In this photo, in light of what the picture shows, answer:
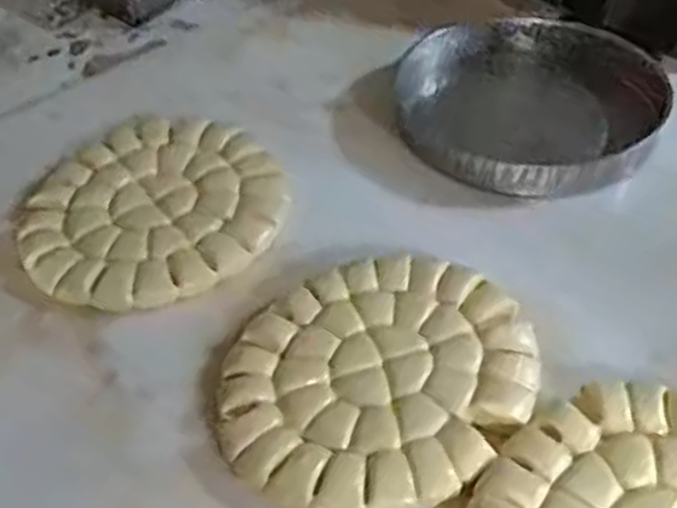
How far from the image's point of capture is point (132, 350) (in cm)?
73.0

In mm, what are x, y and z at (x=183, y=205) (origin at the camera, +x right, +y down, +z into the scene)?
(-163, -50, 847)

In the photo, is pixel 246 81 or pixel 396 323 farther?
pixel 246 81

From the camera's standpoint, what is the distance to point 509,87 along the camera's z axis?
1.06m

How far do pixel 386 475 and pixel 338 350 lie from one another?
0.13m

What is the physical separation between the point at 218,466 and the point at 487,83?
2.099ft

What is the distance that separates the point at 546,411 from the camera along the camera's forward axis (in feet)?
2.14

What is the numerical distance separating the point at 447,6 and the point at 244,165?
696 millimetres

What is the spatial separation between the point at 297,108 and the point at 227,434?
0.49 metres

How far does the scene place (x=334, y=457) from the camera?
62.1 cm

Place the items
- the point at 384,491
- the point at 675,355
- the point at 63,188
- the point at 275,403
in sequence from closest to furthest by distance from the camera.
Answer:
the point at 384,491 → the point at 275,403 → the point at 675,355 → the point at 63,188

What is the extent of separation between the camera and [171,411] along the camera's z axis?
684 mm

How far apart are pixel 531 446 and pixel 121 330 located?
384 mm

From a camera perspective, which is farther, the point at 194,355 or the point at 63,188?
the point at 63,188

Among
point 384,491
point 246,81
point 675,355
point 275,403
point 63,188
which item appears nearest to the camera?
point 384,491

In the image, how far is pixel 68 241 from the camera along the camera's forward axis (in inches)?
31.83

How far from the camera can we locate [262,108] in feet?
3.33

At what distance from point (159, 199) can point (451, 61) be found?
42.4 cm

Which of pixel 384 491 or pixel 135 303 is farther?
pixel 135 303

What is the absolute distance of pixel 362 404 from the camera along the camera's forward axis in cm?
66.1

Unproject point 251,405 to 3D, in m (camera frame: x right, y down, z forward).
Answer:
(-0.074, 0.128, 0.668)

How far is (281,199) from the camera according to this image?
85.9 centimetres

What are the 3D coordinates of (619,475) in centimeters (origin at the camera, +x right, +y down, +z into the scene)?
(21.4, 16.9, 59.8)
